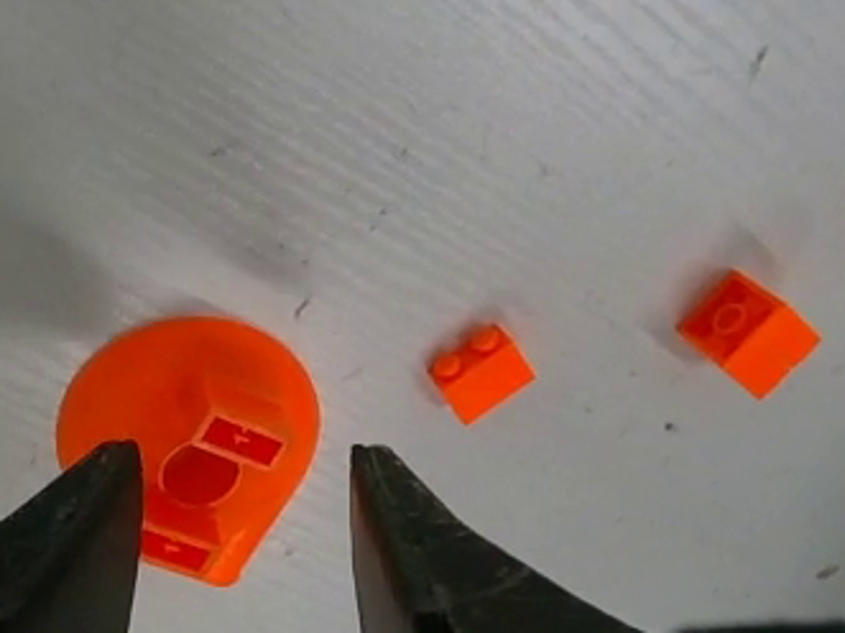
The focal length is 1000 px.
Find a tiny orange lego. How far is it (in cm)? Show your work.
Location: (739, 322)
Endpoints: (705, 294), (789, 368)
Size in pixels = √((789 − 705)² + (368 − 294)²) = 112 px
Physical size ≈ 2.0 cm
Distance from the camera = focal length × physical size ÷ size in pixels = 1000 × 2.0 ÷ 112 = 17.9 cm
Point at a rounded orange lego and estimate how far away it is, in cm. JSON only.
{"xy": [215, 404], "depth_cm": 15.7}
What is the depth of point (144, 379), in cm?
16.7
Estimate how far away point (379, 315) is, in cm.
17.6
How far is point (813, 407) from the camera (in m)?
0.209
